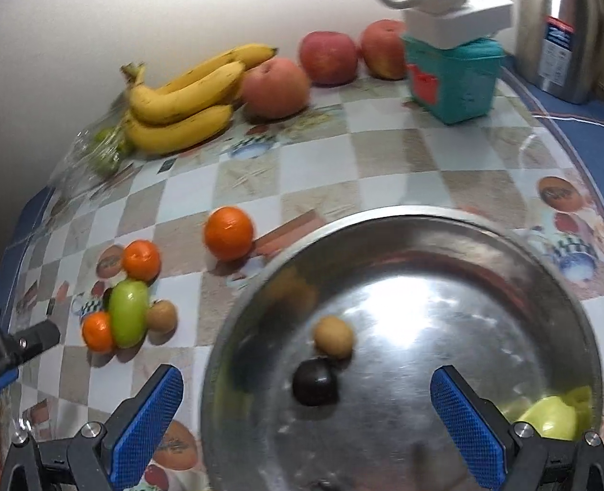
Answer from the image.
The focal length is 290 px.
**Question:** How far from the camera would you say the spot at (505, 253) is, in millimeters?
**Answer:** Depth: 147 millimeters.

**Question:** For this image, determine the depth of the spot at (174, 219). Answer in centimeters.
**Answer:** It's roughly 26.9 centimeters from the lens.

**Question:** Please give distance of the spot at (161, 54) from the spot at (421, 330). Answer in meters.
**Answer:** 0.490 meters

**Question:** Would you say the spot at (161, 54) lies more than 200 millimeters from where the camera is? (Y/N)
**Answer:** Y

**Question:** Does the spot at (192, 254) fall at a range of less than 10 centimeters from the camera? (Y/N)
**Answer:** N

